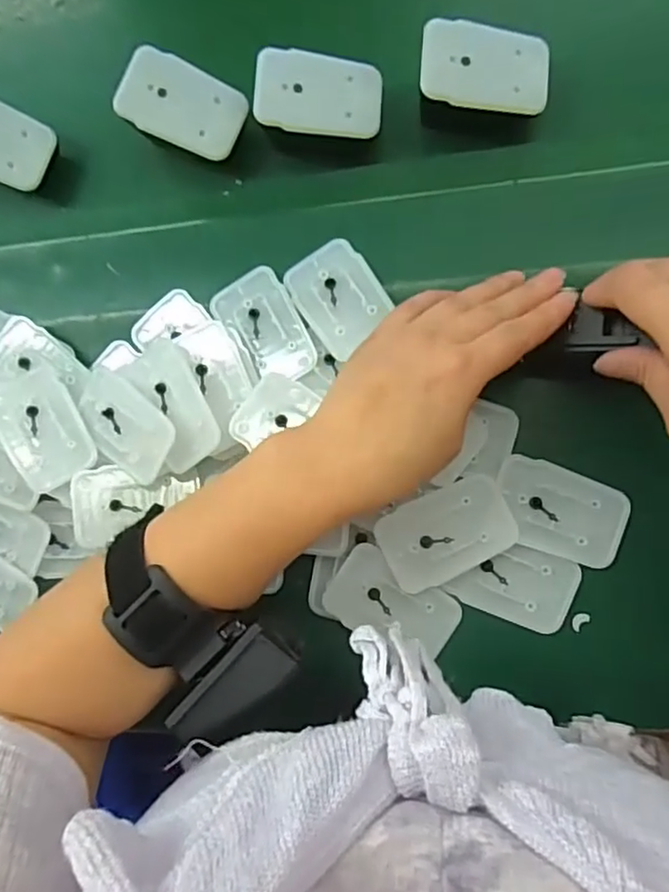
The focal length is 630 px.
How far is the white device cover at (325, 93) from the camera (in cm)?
34.1
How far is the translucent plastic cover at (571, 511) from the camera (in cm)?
33.4
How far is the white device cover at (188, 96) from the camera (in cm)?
35.5
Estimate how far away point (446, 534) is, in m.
0.333
